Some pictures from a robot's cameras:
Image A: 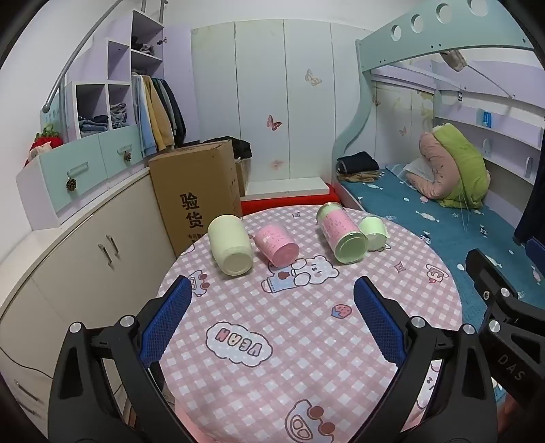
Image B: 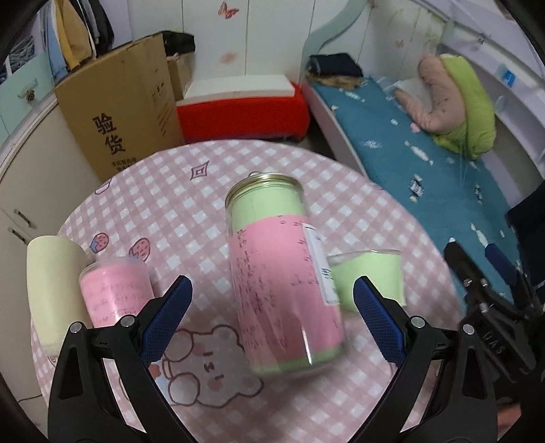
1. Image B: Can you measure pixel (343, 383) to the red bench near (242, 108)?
Looks like 1.202 m.
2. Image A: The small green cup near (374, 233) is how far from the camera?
0.374 m or so.
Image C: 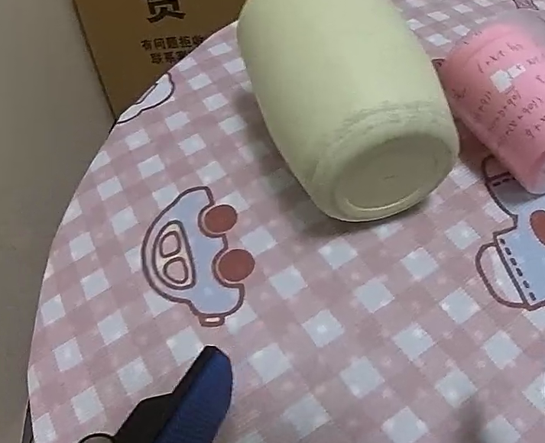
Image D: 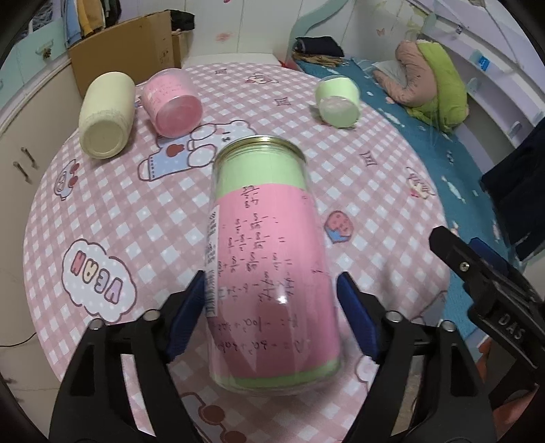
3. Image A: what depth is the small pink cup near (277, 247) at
It's about 0.356 m away.
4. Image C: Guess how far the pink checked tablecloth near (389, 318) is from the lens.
Roughly 0.173 m from the viewpoint.
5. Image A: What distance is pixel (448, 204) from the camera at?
1.073 m from the camera.
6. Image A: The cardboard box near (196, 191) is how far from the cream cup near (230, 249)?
It's about 0.841 m.
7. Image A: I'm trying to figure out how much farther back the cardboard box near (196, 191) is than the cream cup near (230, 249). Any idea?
Just about 0.740 m.
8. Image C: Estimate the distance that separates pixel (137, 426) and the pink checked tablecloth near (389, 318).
Roughly 0.113 m in a straight line.
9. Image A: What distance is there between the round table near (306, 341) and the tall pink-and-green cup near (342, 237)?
Roughly 0.183 m in a straight line.
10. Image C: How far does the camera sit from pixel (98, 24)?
Approximately 0.966 m.
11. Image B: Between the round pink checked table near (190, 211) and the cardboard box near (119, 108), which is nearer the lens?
That's the round pink checked table.
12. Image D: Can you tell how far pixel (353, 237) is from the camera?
The depth is 0.173 m.
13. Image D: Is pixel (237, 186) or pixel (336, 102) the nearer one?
Pixel (237, 186).
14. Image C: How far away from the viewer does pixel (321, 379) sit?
0.163 m, roughly.
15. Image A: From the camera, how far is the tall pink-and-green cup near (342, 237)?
Estimated at 0.346 m.
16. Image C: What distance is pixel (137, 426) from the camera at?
0.087 m or so.
